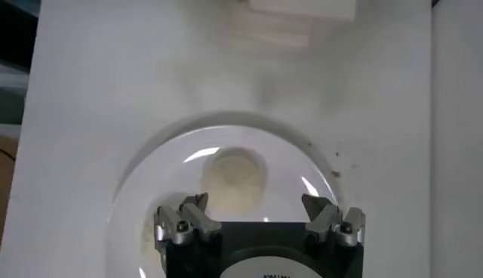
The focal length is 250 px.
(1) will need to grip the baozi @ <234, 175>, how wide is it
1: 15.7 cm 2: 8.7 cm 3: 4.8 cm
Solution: 2
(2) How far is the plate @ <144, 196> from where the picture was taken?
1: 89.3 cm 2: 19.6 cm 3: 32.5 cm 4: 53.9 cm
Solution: 3
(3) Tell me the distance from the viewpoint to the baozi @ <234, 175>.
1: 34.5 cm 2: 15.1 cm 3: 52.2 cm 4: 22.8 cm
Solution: 1
